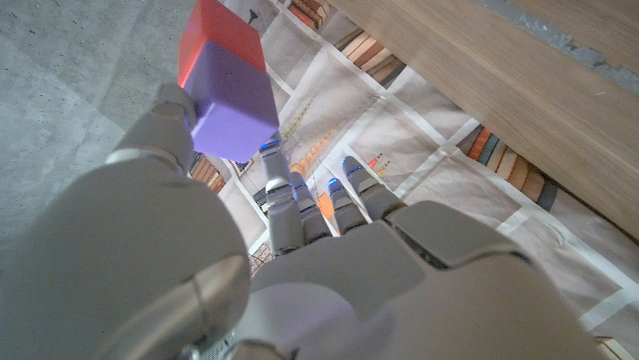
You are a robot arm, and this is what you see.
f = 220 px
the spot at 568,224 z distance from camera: 36.4 cm
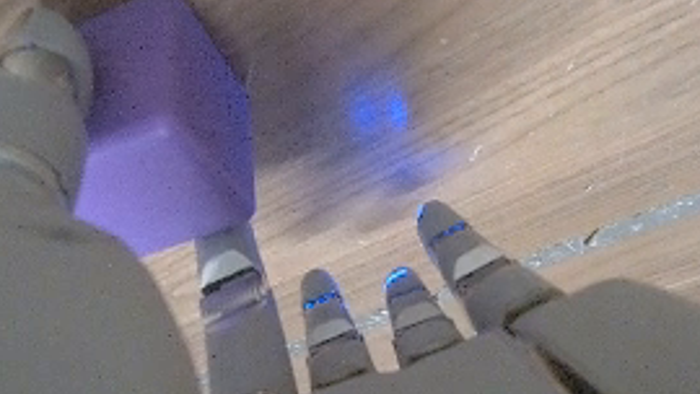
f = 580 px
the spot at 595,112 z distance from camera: 20.3 cm
